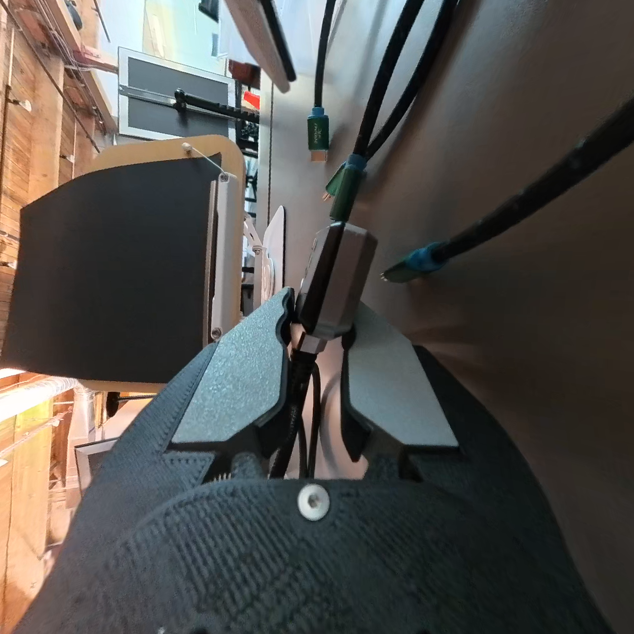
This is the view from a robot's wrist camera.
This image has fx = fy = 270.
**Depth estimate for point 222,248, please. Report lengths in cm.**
31.3

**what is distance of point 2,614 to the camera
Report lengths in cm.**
362.8

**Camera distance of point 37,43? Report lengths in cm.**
387.2

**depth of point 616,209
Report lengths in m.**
0.072

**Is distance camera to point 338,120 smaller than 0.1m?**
Nope.

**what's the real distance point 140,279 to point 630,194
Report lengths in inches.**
16.3

